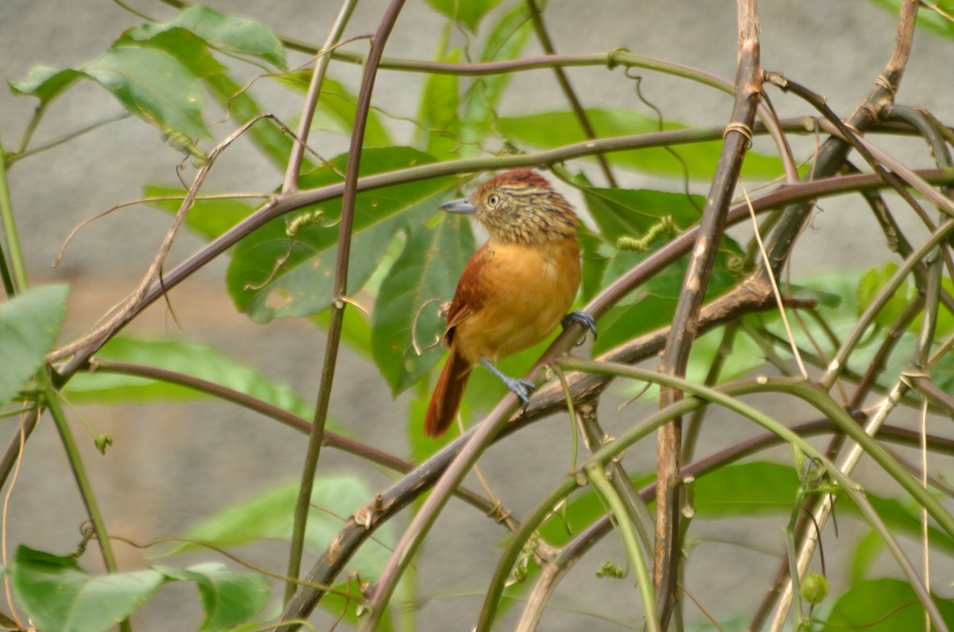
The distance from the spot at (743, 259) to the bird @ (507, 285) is 4.3 inches.
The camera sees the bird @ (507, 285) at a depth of 26.9 inches.
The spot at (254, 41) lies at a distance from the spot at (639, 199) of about 6.7 inches.
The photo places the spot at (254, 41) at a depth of 23.2 inches.
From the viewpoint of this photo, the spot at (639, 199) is 25.4 inches away.
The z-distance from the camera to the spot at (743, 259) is 24.8 inches.
